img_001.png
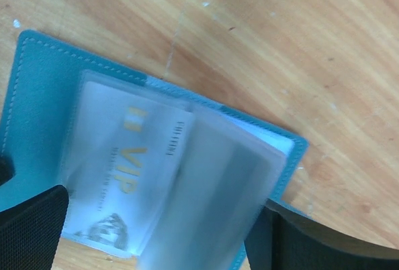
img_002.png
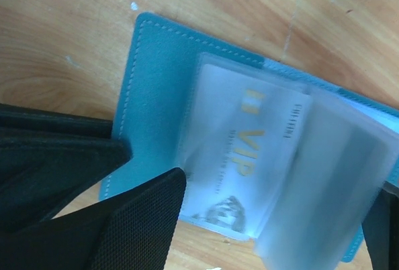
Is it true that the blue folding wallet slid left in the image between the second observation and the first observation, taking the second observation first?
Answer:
yes
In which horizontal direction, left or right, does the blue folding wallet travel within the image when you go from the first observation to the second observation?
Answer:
right
